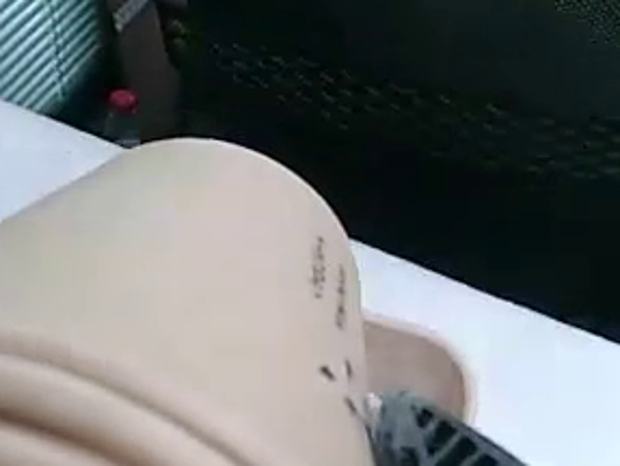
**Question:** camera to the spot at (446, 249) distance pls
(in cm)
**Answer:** 66.1cm

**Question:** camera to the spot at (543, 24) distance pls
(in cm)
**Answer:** 51.0cm

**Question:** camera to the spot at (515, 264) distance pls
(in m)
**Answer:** 0.648m

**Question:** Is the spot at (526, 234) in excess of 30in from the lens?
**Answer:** no

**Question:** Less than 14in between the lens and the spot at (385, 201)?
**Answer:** no

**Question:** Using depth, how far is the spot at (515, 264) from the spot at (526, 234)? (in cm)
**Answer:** 3.0cm

